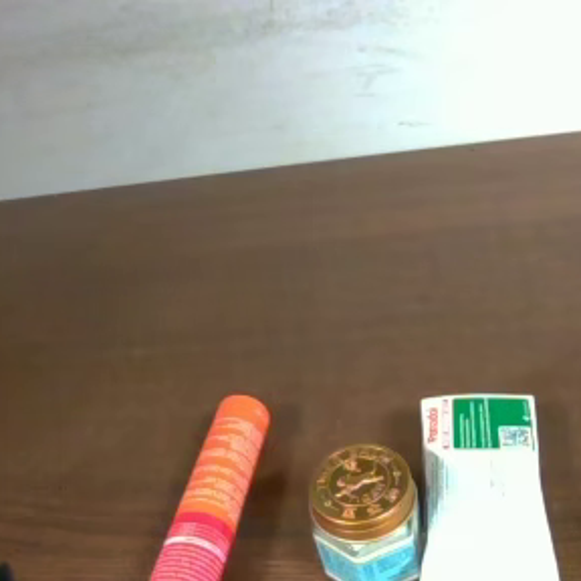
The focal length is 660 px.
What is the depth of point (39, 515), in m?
0.329
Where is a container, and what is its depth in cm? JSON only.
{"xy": [366, 511], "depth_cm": 23.7}
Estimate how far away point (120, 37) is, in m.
0.561
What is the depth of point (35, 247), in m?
0.577
